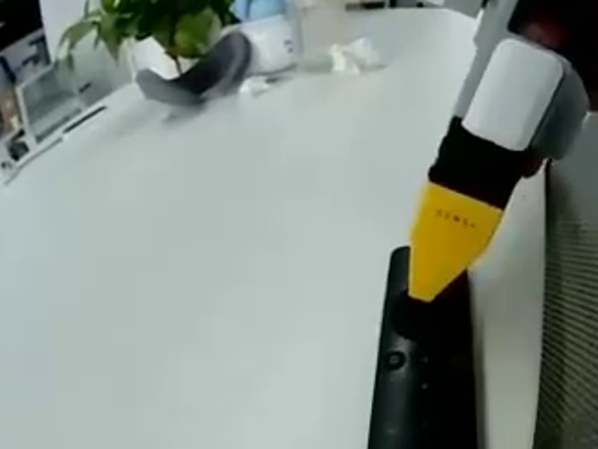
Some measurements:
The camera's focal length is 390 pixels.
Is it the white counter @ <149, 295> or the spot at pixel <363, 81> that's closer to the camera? white counter @ <149, 295>
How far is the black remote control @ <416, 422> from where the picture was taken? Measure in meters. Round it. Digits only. 0.10
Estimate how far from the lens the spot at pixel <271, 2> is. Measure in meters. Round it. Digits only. 0.53
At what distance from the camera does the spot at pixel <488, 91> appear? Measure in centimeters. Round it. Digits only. 9
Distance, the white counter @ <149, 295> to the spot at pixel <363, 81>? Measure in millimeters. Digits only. 366
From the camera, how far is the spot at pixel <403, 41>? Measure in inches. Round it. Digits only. 26
